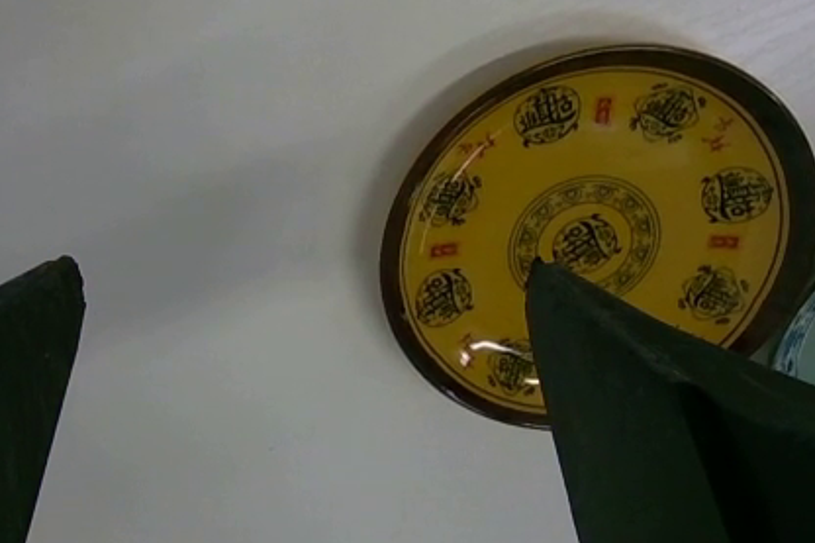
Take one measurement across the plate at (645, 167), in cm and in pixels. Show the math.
Real size ≈ 15.0 cm
Edge pixels: (384, 303), (807, 147)
Size in pixels = √((807 - 384)² + (303 - 147)²) = 451 px
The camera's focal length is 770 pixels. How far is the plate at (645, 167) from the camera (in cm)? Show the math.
Distance = focal length × real size / size in pixels = 770 × 15.0 / 451 = 25.6 cm
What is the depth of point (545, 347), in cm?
13.8
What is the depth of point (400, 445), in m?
0.317
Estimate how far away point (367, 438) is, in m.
0.315
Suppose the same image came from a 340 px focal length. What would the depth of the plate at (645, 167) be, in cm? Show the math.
Distance = focal length × real size / size in pixels = 340 × 15.0 / 451 = 11.3 cm
